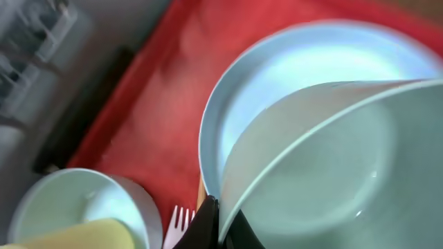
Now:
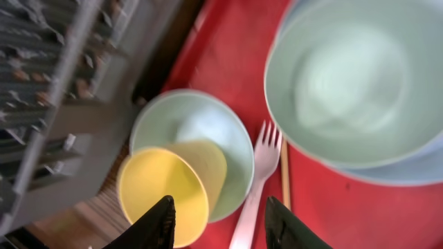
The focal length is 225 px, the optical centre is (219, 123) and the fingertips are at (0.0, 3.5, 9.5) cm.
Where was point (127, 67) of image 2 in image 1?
[23, 137]
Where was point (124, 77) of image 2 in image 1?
[20, 148]
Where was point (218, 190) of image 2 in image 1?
out of view
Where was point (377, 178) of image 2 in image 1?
out of view
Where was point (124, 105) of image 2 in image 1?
[20, 176]
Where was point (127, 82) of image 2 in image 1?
[23, 152]
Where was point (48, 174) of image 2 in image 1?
out of view
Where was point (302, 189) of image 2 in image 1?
out of view
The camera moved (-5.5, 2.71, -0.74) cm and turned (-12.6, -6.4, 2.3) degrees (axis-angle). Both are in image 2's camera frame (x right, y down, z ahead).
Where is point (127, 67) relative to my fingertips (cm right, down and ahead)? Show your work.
Match in image 1: (23, 137)
Lens distortion: small
Without the rotation = (23, 137) rotated by (12.6, 6.4, -2.3) degrees = (62, 95)
Disparity in x = 62 - 127 = -65 px
Pixels from centre = 62 - 219 = -157 px
Depth = (focal length * move right - pixels from centre * move ahead) / disparity = (225 * (-5.5) - (-157) * (-0.74)) / (-65) = (-1237.5 - 116.18) / (-65) = -1353.68 / (-65) = 20.8 cm
Right of the camera = (x - centre x) * depth / focal length = (127 - 219) * 20.8 / 225 = -8.5 cm
Down from the camera = (y - centre y) * depth / focal length = (67 - 123) * 20.8 / 225 = -5.2 cm
Offset = (right, down, depth) - fingertips = (-8.5, -5.2, 20.8) - (0.0, 3.5, 9.5) = (-8.5, -8.7, 11.3) cm
Would closing now pinch that exact spot? no
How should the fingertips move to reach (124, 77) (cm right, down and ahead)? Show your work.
Match in image 1: (20, 148)
Lens distortion: small
Without the rotation = (20, 148) rotated by (12.6, 6.4, -2.3) degrees = (62, 105)
Disparity in x = 62 - 124 = -62 px
Pixels from centre = 62 - 219 = -157 px
Depth = (focal length * move right - pixels from centre * move ahead) / disparity = (225 * (-5.5) - (-157) * (-0.74)) / (-62) = (-1237.5 - 116.18) / (-62) = -1353.68 / (-62) = 21.8 cm
Right of the camera = (x - centre x) * depth / focal length = (124 - 219) * 21.8 / 225 = -9.2 cm
Down from the camera = (y - centre y) * depth / focal length = (77 - 123) * 21.8 / 225 = -4.5 cm
Offset = (right, down, depth) - fingertips = (-9.2, -4.5, 21.8) - (0.0, 3.5, 9.5) = (-9.2, -8.0, 12.3) cm
Would closing now pinch that exact spot? no
